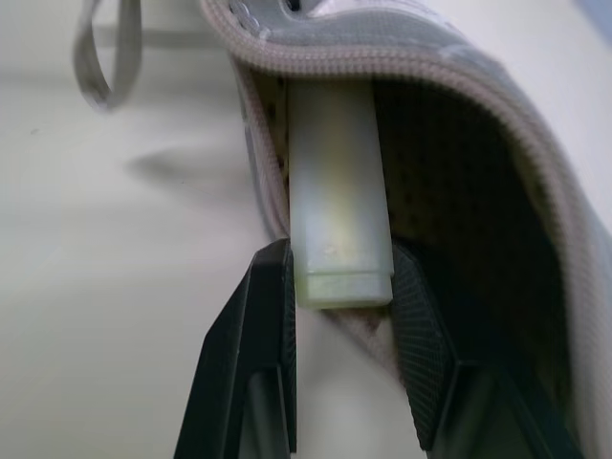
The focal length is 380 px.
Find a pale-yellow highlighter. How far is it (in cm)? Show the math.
Pixel: (338, 182)
Edge pixels: (289, 196), (384, 191)
Size in pixels = sqrt((384 - 289)**2 + (196 - 191)**2) = 95 px
Real size ~ 2.3 cm
Distance = focal length * real size / size in pixels = 380 * 2.3 / 95 = 9.2 cm
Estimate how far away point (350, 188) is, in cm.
8.7
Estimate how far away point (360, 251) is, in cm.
8.4
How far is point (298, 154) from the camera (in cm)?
9.3
